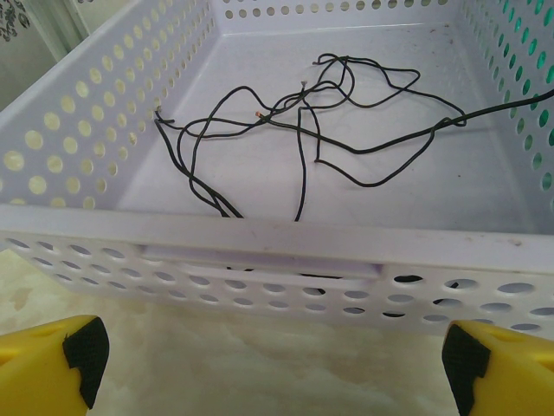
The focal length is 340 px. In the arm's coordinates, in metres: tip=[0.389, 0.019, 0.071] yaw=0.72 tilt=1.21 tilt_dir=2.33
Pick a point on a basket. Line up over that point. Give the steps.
Basket: pixel (429, 249)
Spot straight below the gripper: (287, 394)
Error right in the image ≈ 0.038 m
Error up in the image ≈ 0.007 m
Image right, in the arm's axes = (cos(yaw), sin(yaw)) = (cos(0.72), sin(0.72)) = (0.752, 0.659)
Image up, in the arm's axes = (-sin(yaw), cos(yaw)) = (-0.659, 0.752)
Move = error right * image right + error up * image up = 0.038 * (0.752, 0.659) + 0.007 * (-0.659, 0.752) = (0.024, 0.030) m
Target = tip + move = (0.389, 0.019) + (0.024, 0.030) = (0.413, 0.049) m
Distance to move = sqrt(0.024^2 + 0.030^2) = 0.038 m
Lined up before the move (within 0.02 m)? 0.038 >= 0.02, so no
